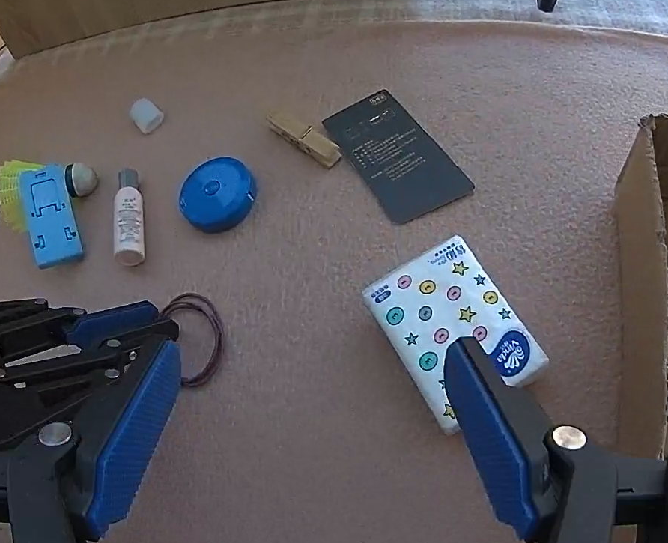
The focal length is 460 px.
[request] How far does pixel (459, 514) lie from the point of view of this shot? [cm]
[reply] 18.7 centimeters
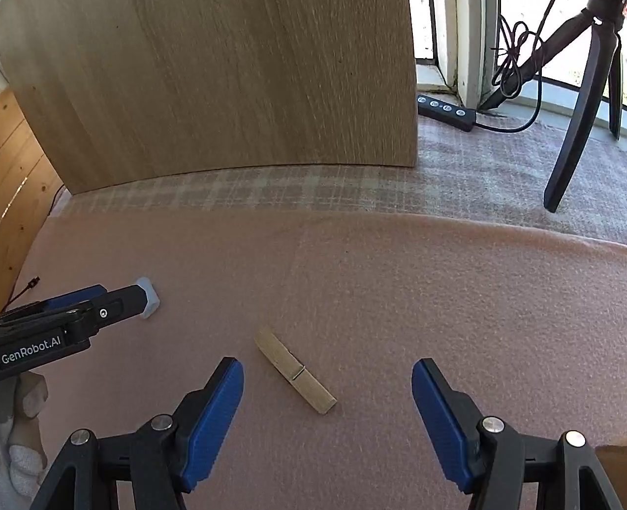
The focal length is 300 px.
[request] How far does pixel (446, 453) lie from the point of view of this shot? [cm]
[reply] 6.6 centimeters
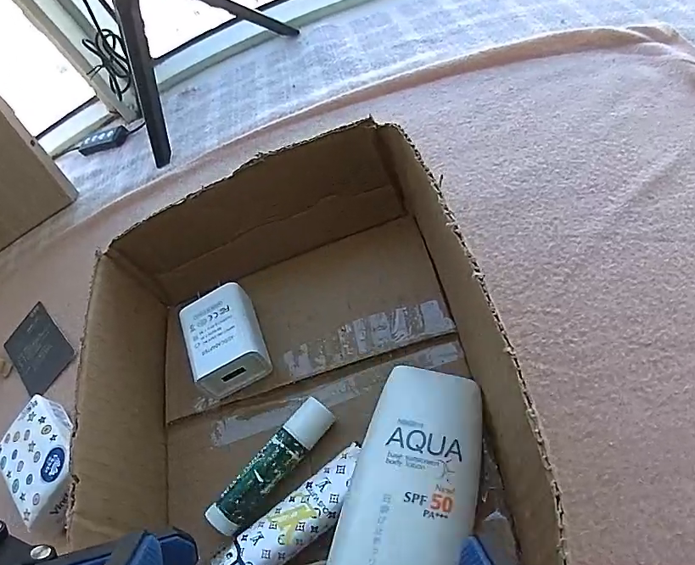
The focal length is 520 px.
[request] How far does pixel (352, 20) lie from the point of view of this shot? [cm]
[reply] 46.8 centimeters
